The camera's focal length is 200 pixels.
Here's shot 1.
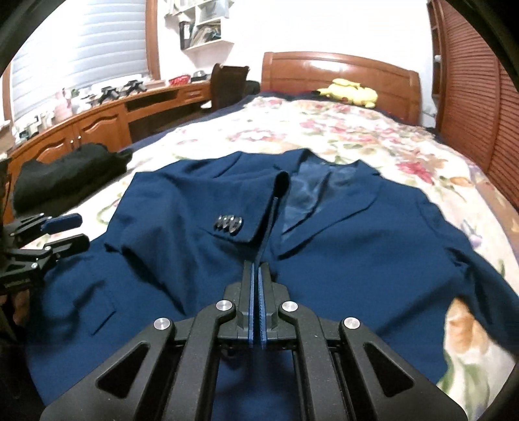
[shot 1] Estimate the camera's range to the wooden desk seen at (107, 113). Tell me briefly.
The depth is 848 millimetres.
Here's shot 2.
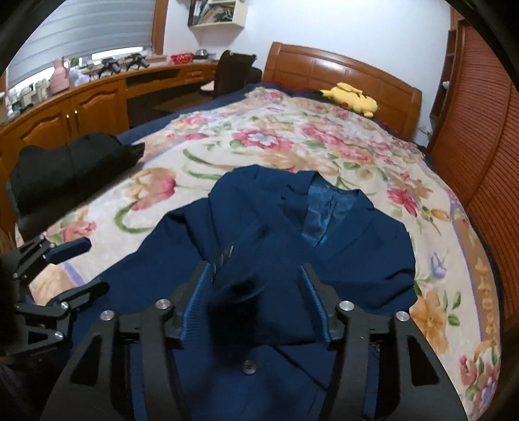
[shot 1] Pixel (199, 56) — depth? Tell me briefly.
About 1693 millimetres.
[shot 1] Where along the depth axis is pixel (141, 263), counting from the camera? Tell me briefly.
It's roughly 190 millimetres from the lens.
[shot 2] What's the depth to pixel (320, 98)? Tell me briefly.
It's 1272 millimetres away.
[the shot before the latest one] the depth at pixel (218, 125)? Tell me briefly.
Roughly 813 millimetres.
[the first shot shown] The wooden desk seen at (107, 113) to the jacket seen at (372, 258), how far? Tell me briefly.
1380 millimetres
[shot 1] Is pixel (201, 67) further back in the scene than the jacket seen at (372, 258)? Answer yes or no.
Yes
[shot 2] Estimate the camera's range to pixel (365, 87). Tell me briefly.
Maybe 1240 millimetres.
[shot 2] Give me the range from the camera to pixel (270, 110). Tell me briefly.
It's about 1003 millimetres away.
